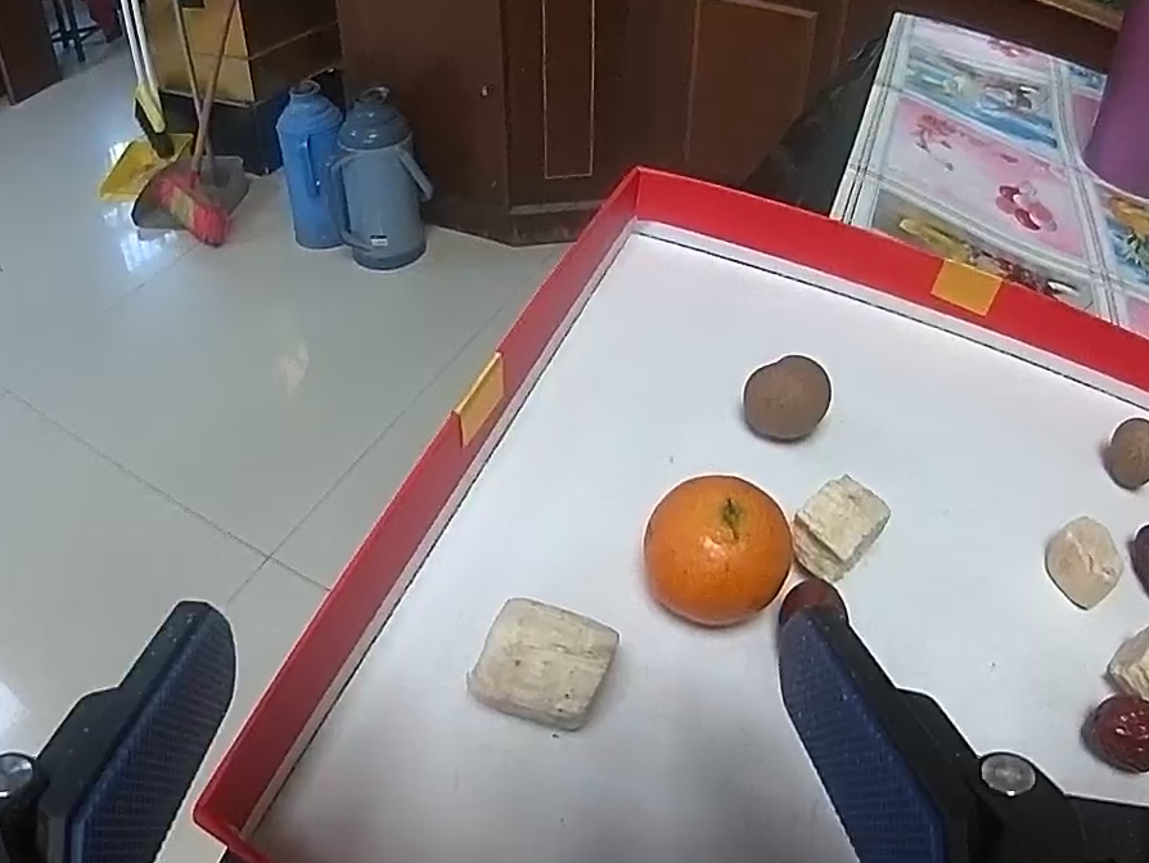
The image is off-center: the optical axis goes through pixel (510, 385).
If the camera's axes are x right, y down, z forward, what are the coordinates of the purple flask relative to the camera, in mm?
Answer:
[408, -171, 368]
